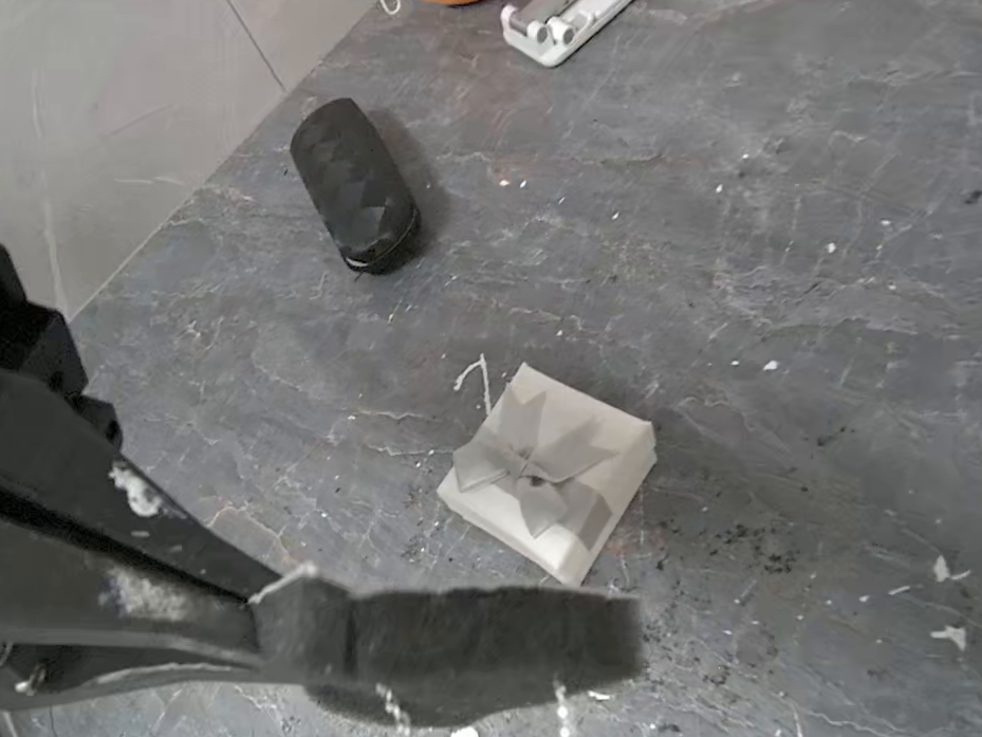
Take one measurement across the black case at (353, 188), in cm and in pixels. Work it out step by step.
Physical span ≈ 6.3 cm
Endpoints: (316, 208), (396, 166)
Apparent span = √((396 − 316)² + (208 − 166)²) = 90 px
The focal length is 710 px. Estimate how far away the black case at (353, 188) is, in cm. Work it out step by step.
Distance from the camera = focal length × physical span ÷ apparent span = 710 × 6.3 ÷ 90 = 49.7 cm
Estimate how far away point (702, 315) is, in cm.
39.6
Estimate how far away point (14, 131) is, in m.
0.58
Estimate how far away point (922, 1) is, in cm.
44.8
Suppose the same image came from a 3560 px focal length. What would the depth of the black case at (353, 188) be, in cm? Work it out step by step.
Distance from the camera = focal length × physical span ÷ apparent span = 3560 × 6.3 ÷ 90 = 249.2 cm
